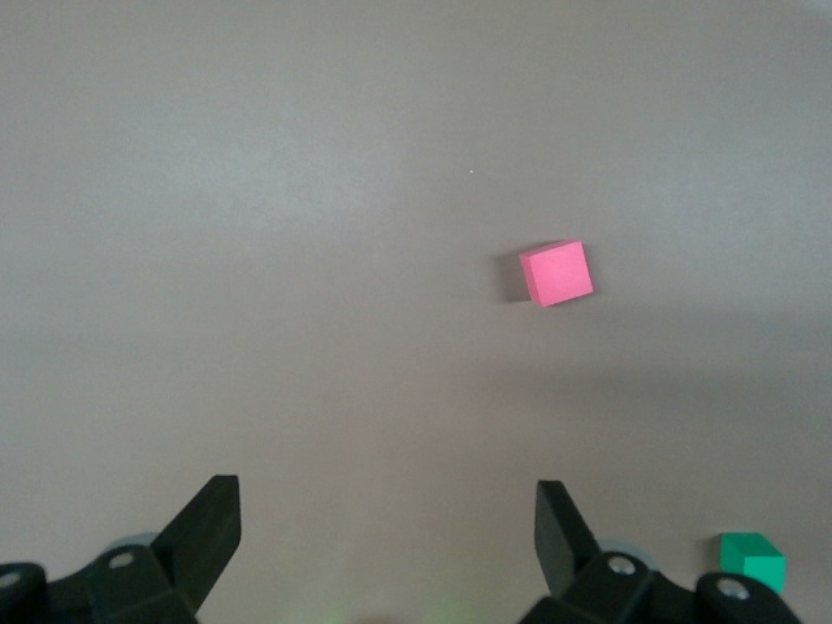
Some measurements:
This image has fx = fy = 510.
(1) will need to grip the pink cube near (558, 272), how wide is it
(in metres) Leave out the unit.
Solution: 0.065
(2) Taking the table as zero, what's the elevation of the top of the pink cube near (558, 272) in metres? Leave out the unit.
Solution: 0.059
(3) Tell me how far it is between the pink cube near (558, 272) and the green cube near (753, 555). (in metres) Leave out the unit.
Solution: 0.436
